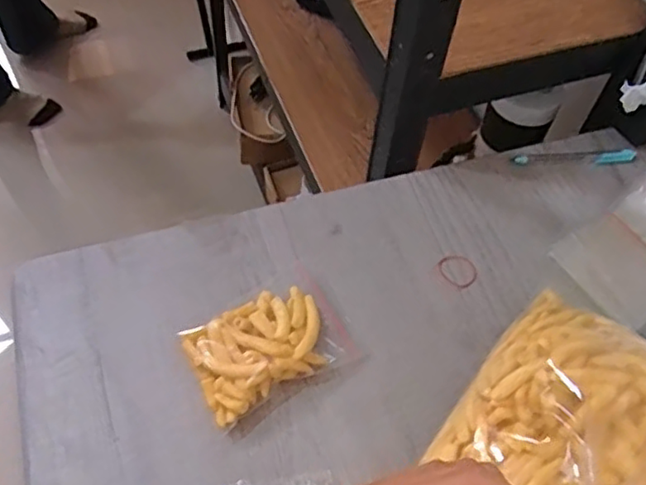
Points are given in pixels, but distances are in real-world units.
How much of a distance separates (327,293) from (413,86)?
0.678 feet

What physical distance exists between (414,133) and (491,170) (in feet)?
0.292

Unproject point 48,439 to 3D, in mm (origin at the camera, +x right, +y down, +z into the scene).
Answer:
(-207, 148, 476)

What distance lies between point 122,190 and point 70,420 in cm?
158.4

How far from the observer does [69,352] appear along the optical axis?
0.514 metres

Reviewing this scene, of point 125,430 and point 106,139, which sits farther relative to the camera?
point 106,139

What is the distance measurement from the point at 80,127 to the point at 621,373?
1667 mm

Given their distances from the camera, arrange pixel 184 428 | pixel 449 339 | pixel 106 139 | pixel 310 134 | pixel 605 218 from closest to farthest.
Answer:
pixel 184 428, pixel 449 339, pixel 605 218, pixel 310 134, pixel 106 139

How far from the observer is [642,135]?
0.678 m

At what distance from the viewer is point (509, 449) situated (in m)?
0.427

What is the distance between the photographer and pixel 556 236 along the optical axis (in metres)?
0.593

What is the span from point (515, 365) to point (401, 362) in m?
0.103

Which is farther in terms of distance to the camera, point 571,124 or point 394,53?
point 571,124

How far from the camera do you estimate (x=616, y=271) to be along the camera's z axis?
0.563m

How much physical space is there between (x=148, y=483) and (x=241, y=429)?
0.077 m

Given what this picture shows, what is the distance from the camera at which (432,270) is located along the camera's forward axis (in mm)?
578

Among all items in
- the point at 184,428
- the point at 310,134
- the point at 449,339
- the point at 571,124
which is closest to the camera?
the point at 184,428

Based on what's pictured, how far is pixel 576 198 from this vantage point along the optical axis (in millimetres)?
623

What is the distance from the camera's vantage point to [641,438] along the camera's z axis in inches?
16.92

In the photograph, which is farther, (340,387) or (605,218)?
(605,218)

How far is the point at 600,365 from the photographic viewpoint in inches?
17.22

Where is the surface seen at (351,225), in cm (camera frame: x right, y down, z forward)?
(2.7, -1.6, 60.1)

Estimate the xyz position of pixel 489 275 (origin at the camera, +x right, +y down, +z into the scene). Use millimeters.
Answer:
(151, 30, 575)
